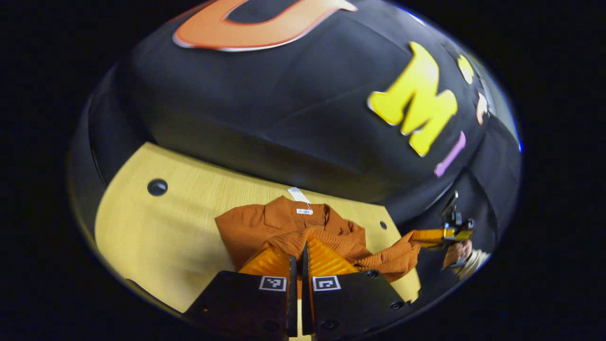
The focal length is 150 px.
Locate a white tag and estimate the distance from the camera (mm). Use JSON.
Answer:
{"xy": [299, 195], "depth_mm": 475}

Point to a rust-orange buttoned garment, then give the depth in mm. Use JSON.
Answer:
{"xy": [258, 227], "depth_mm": 312}

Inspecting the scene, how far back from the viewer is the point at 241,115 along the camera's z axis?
0.796 ft

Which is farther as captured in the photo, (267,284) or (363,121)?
(363,121)

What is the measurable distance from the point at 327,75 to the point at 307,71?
0.03 m

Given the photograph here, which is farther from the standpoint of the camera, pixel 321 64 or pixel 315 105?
pixel 315 105

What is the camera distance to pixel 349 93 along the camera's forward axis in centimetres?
22.1

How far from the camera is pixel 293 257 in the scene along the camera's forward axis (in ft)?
0.32

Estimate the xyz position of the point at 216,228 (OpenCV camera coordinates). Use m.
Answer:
(-0.188, 0.137, 0.276)

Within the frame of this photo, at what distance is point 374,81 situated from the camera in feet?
0.65

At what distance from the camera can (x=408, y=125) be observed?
27.9cm

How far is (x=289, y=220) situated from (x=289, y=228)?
2.5cm

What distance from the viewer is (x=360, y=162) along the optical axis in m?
0.38

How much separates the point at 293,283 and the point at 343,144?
31.3cm

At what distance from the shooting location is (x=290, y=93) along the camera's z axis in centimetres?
22.0

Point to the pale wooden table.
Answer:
(156, 227)

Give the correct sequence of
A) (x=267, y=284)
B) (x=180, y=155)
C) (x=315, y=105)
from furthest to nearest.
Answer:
1. (x=180, y=155)
2. (x=315, y=105)
3. (x=267, y=284)

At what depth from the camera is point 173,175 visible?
287 millimetres

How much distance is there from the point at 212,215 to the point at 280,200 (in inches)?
7.08

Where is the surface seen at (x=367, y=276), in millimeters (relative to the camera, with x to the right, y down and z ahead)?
(38, 67, 62)

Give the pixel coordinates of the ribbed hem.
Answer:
(378, 261)
